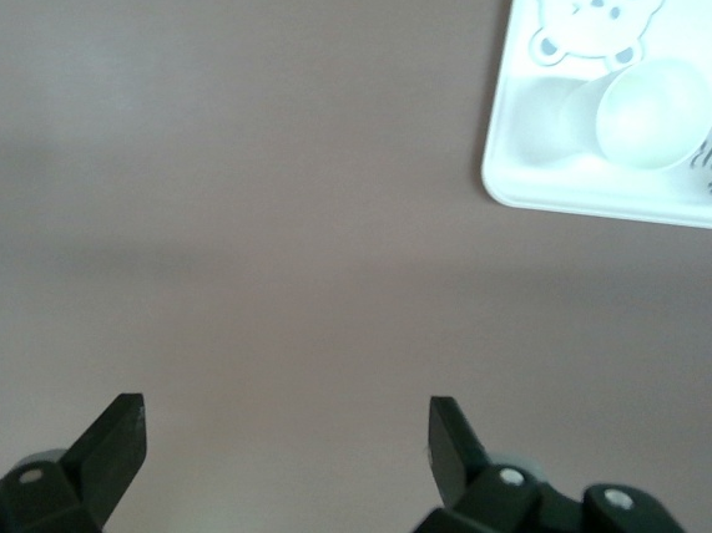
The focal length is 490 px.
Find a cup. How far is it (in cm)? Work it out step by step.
Position in the image: (644, 116)
Edge pixels: (635, 65), (635, 167)
Size in the image = 167 - 65 = 102 px
Actual size ≈ 8.4 cm
Distance = focal length * actual size / size in the image = 490 * 8.4 / 102 = 40.4 cm
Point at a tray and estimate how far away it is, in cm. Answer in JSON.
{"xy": [605, 6], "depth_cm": 38.2}
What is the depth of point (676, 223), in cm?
41.7
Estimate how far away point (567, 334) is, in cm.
45.3
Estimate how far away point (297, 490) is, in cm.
50.7
